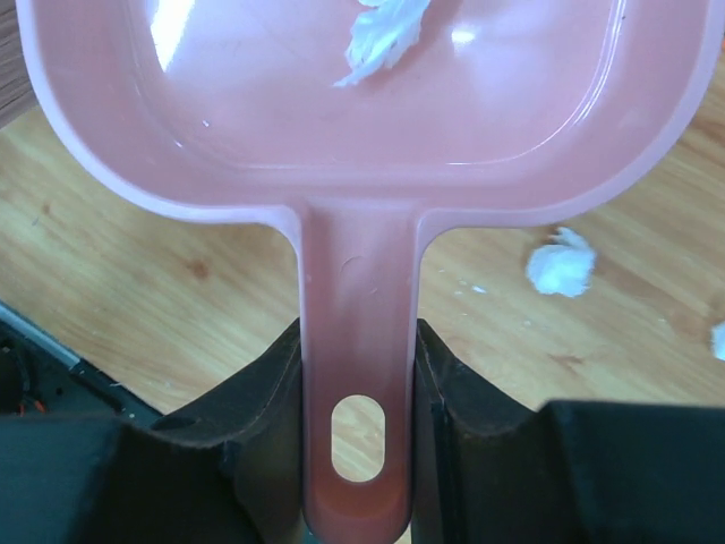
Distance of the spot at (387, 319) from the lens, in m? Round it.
0.11 metres
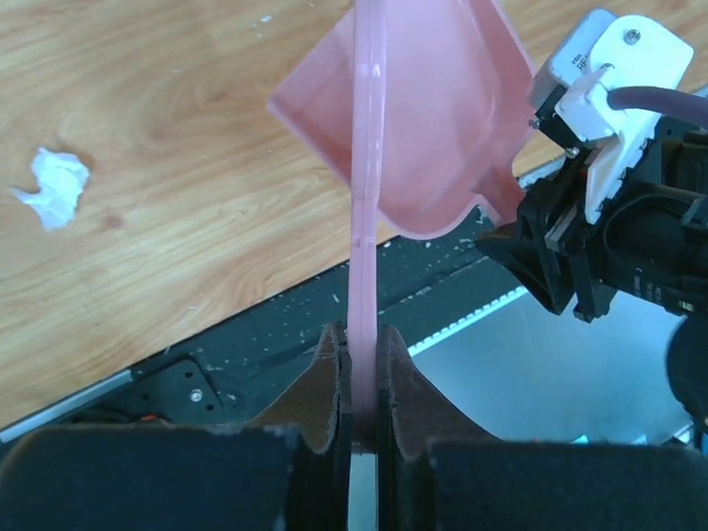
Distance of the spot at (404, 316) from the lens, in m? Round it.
0.49 metres
